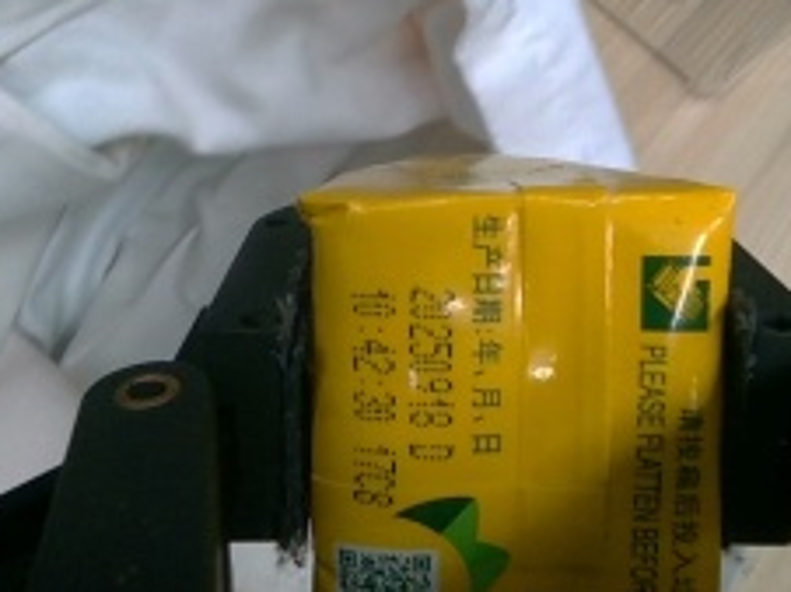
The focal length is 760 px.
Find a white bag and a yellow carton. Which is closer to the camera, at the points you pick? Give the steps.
White bag: pixel (204, 19), depth ≈ 20.0 cm
Yellow carton: pixel (523, 274), depth ≈ 7.4 cm
Depths: 7.4 < 20.0
Answer: yellow carton
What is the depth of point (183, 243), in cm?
27.5
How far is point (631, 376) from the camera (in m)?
0.074
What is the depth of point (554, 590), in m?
0.076
